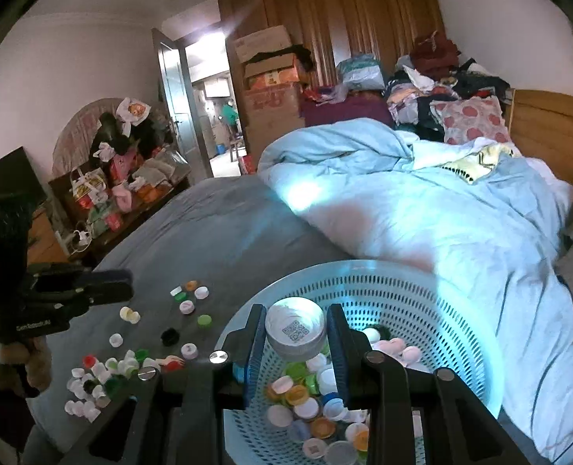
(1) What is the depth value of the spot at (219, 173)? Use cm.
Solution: 366.4 cm
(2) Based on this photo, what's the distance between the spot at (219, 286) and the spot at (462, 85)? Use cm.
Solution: 165.9 cm
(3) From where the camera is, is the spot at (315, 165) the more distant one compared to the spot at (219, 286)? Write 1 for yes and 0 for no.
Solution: 1
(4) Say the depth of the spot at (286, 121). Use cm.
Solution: 155.2 cm
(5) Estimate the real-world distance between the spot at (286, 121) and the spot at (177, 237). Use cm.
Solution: 115.3 cm
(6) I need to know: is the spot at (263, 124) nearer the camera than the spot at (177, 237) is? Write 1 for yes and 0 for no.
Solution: 0
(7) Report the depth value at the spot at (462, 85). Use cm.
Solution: 96.0 cm
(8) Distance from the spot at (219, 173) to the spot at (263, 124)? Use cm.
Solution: 225.6 cm
